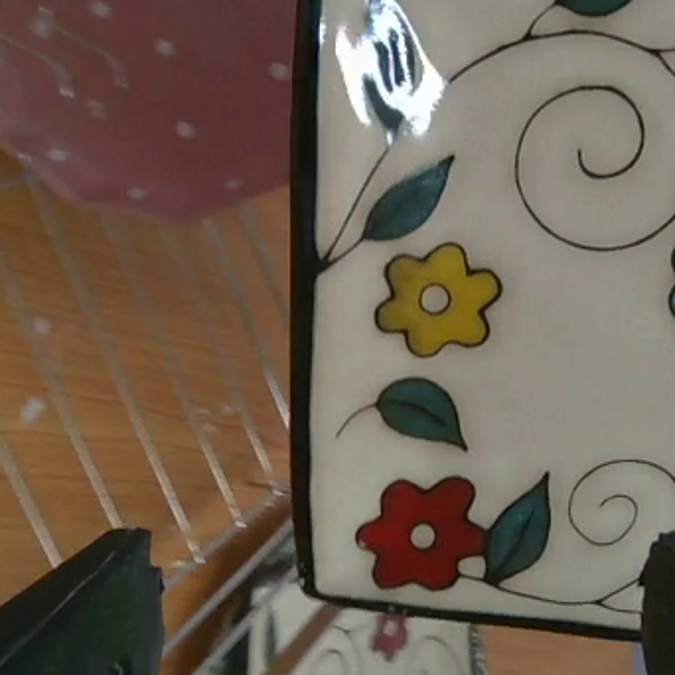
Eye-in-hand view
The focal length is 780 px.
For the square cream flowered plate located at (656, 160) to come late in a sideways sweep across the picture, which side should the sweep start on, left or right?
left
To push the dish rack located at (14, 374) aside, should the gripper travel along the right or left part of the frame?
left
